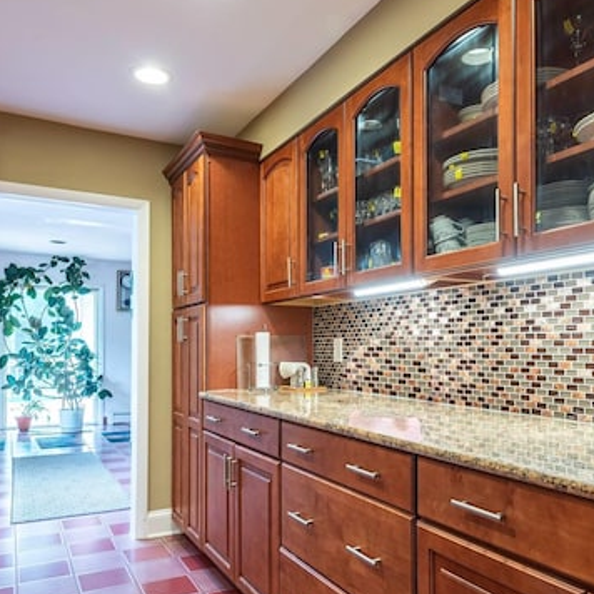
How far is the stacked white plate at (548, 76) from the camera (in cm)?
151.5
